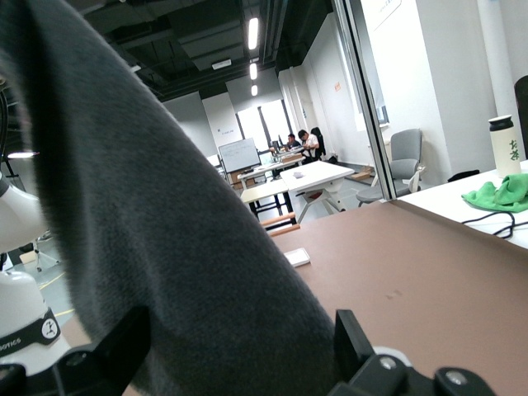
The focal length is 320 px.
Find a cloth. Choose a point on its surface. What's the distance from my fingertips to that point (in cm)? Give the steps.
Where the fingertips would meet: pixel (245, 315), depth ≈ 16.4 cm
Cloth: pixel (145, 233), depth ≈ 14.1 cm
Ahead = object depth − fingertip depth = 14.1 − 16.4 = -2.3 cm
Right of the fingertips ≈ -4.3 cm
Down from the fingertips ≈ -4.5 cm
Straight-line distance = √(ahead² + right² + down²) = √((-2.3)² + (-4.3)² + (-4.5)²) = 6.6 cm
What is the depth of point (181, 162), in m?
0.142
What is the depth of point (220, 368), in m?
0.146
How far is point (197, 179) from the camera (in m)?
0.143
